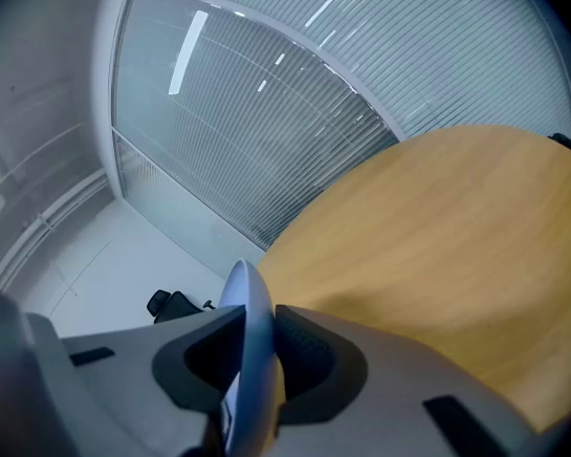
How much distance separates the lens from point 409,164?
1.075ft

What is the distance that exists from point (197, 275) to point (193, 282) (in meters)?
0.110

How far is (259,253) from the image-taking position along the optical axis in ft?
4.220

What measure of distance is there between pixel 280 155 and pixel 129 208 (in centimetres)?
223.2

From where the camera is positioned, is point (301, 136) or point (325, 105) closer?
point (325, 105)

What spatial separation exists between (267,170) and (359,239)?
0.620m

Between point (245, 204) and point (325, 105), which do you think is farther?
point (245, 204)

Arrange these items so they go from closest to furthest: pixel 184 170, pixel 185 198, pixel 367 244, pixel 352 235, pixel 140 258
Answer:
pixel 367 244, pixel 352 235, pixel 184 170, pixel 185 198, pixel 140 258

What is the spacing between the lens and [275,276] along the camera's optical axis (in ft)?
1.686

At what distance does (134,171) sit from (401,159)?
1.885 m

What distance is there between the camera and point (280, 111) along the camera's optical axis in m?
0.576

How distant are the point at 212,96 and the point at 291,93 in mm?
380

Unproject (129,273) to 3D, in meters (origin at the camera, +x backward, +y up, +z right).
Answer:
(-1.389, -0.560, -1.917)

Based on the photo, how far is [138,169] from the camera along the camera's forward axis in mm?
1029

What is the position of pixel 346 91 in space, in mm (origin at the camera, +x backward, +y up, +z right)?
(-466, 498, 235)

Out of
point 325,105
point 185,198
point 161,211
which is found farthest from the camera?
point 161,211

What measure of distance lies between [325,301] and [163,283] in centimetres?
212.7

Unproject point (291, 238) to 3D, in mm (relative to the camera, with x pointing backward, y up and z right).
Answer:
(-645, -40, 26)

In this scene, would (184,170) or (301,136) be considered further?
(184,170)

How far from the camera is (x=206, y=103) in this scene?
1.952 ft

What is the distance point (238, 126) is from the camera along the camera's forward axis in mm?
655

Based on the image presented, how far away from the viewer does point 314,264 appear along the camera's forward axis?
38.0 centimetres

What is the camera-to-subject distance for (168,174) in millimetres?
963
